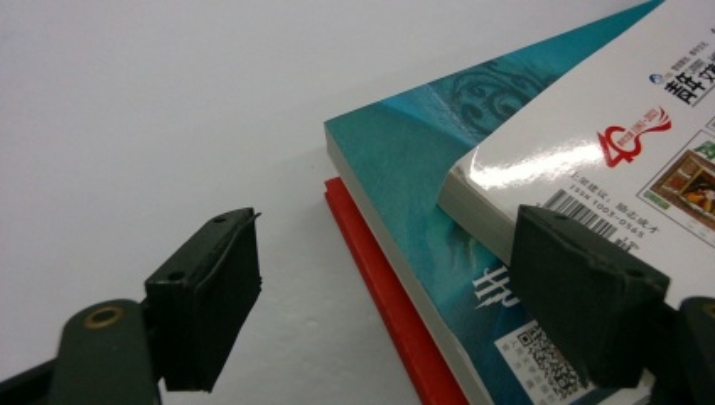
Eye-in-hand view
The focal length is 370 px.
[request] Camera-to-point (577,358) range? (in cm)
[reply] 6.9
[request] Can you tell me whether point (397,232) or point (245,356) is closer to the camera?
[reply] point (397,232)
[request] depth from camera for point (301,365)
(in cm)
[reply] 13.9
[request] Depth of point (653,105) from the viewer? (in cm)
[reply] 12.6
